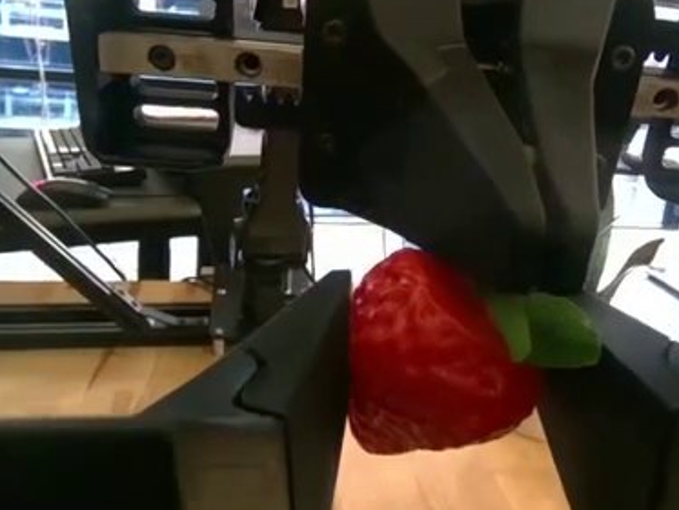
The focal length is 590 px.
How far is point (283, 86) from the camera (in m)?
0.144
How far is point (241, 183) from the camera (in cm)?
98.7
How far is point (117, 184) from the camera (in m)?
0.975
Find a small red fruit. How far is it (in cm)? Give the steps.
Position in the image: (443, 396)
Endpoints: (445, 266), (445, 448)
Size in pixels = 448 - 266 = 182 px
Physical size: about 2.7 cm
Depth = focal length * physical size / size in pixels = 590 * 2.7 / 182 = 8.8 cm
